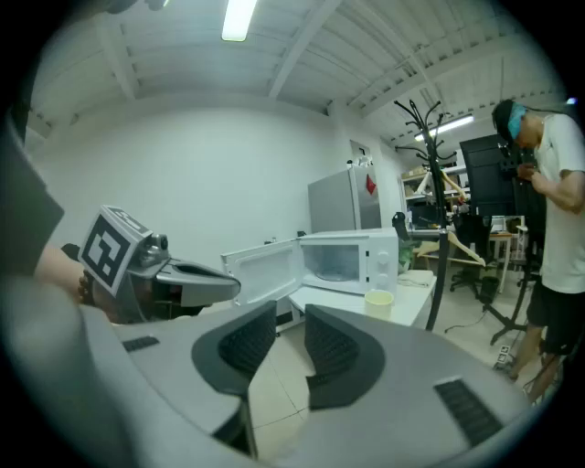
Query: Guess how far the spot at pixel x=279, y=292 is from the lens.
A) 141mm B) 361mm C) 577mm D) 225mm
Result: C) 577mm
Query: Guess how far the spot at pixel x=290, y=298 is from the lens.
A) 1217mm B) 587mm C) 846mm
Result: B) 587mm
Query: Guess how far the spot at pixel x=238, y=120 is from the lens.
A) 724mm B) 1163mm
Result: B) 1163mm
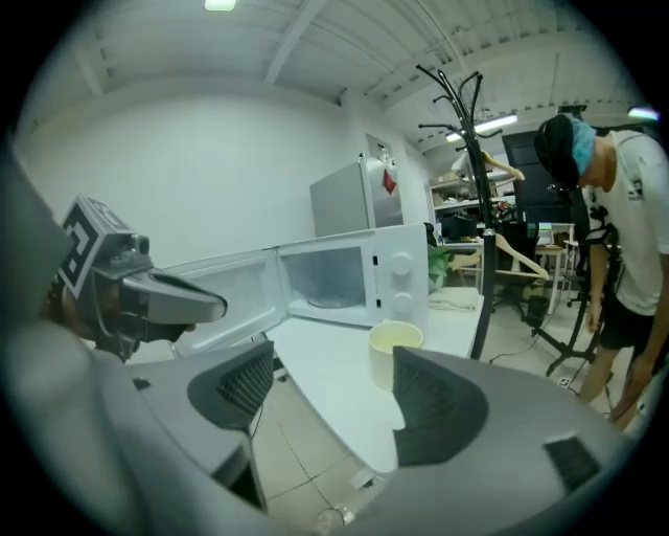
Query: Guess how far the spot at pixel x=460, y=235 is from the lens.
A) 2286mm B) 10905mm C) 4993mm D) 23817mm
Result: A) 2286mm
Query: Guess how far the spot at pixel x=387, y=253 is from the lens.
A) 1400mm B) 643mm C) 3050mm D) 295mm
Result: D) 295mm
Query: Guess how far the spot at pixel x=400, y=230 is from the lens.
A) 461mm B) 161mm C) 273mm D) 779mm
Result: C) 273mm
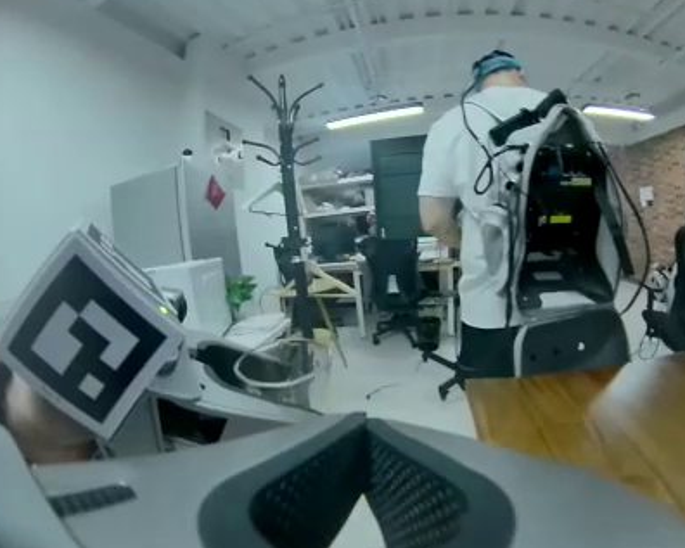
Query: Guess how far the spot at pixel x=362, y=234 is from the lens.
A) 7274mm B) 3574mm
Result: B) 3574mm
Query: Guess how far the spot at pixel x=410, y=377 is from the lens.
A) 1791mm B) 1184mm C) 2711mm D) 4103mm
Result: A) 1791mm
Query: Guess how far the spot at pixel x=583, y=414 is from the lens.
A) 291mm B) 184mm C) 116mm
Result: A) 291mm
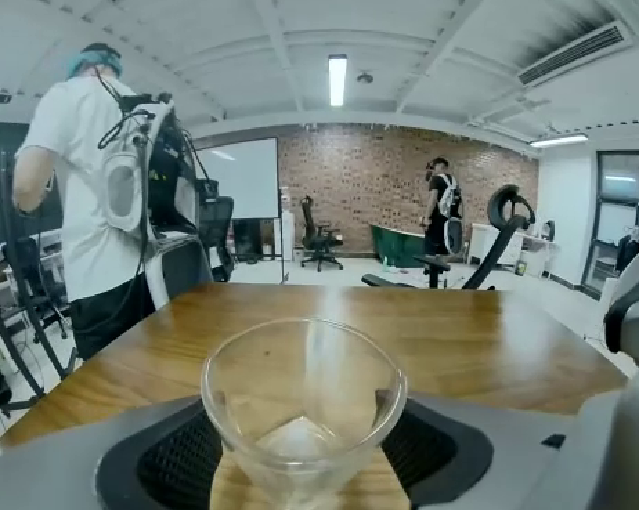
Query: Guess how far the spot at pixel x=428, y=152 is from the lens.
A) 2312mm B) 3703mm
Result: B) 3703mm
Query: Guess how far the spot at pixel x=352, y=206 is from the lens.
A) 3889mm B) 1314mm C) 2260mm
Result: A) 3889mm
Query: Guess how far the spot at pixel x=162, y=214 is from the lens.
A) 294mm B) 563mm C) 2061mm D) 1077mm
Result: B) 563mm
